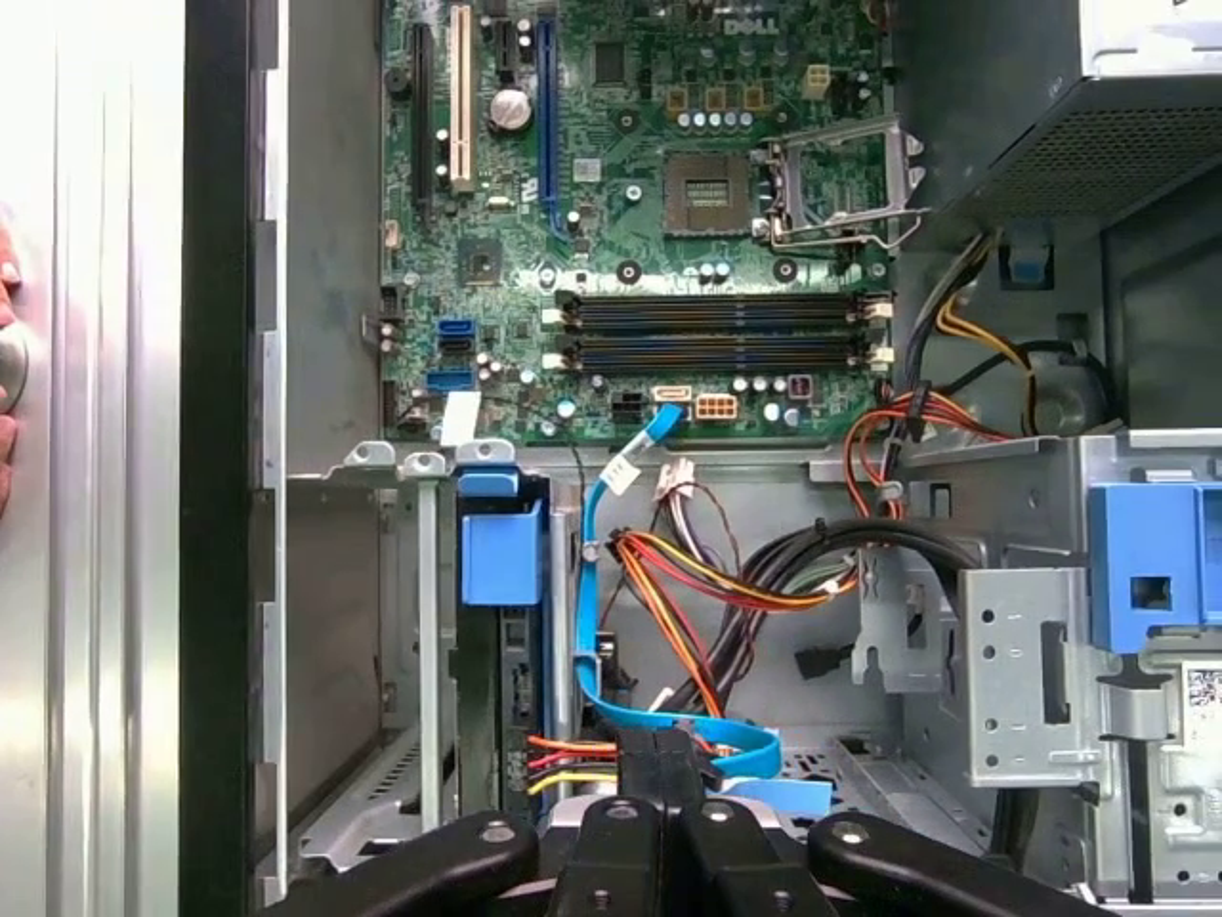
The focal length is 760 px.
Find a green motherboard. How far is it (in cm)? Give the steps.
Pixel: (596, 262)
Endpoints: (384, 221), (821, 221)
Size in pixels = 821 − 384 = 437 px
Actual size ≈ 21.1 cm
Depth = focal length × actual size / size in pixels = 760 × 21.1 / 437 = 36.7 cm
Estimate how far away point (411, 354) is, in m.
0.366
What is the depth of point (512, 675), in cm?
22.4
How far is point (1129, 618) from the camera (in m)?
0.202
